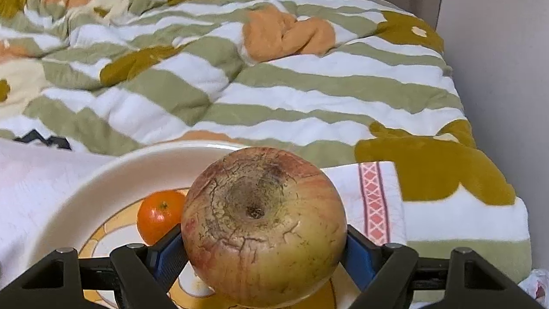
If the robot turned its wrist camera as little as possible so that the white plate near x=93, y=185 just slipped out of view, would it turn right or left? Answer in JSON.
Answer: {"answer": "right"}
If the small mandarin near x=158, y=216 is the target, which direction of camera turn would worsen the aim, right or left? Answer in JSON.
Answer: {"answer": "right"}
Which side edge of the image, right or left, would the white plate near x=93, y=185 reach if pushed sideways along the longest route out? Answer in JSON.
Answer: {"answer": "right"}
